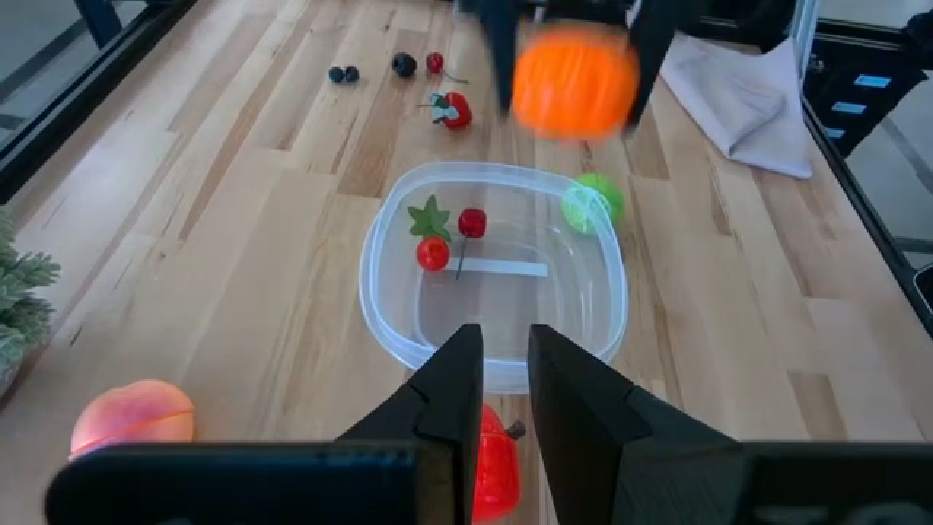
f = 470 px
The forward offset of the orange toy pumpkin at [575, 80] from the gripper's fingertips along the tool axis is 10 centimeters.
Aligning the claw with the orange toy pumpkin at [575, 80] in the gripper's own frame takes 3 centimeters right and 6 centimeters up.
